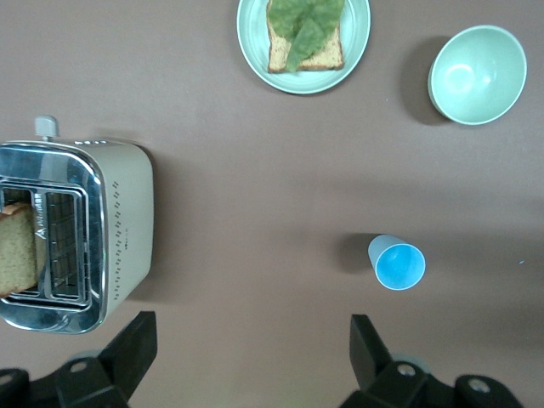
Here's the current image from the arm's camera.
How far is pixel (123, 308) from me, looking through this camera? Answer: The depth is 623 mm.
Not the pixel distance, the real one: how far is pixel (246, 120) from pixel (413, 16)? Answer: Approximately 305 mm.
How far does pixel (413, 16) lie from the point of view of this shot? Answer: Roughly 504 mm.
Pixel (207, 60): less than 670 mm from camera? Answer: yes
